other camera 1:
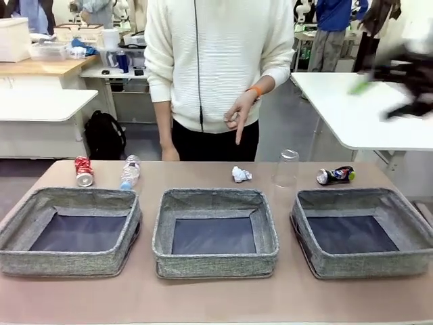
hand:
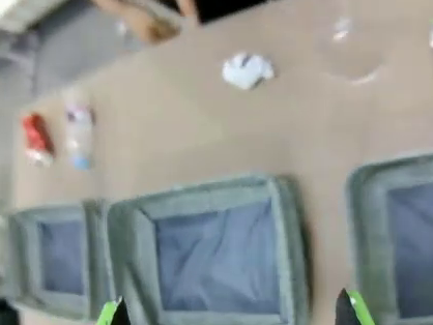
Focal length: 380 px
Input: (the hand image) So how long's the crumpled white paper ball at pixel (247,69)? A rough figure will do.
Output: 8 cm
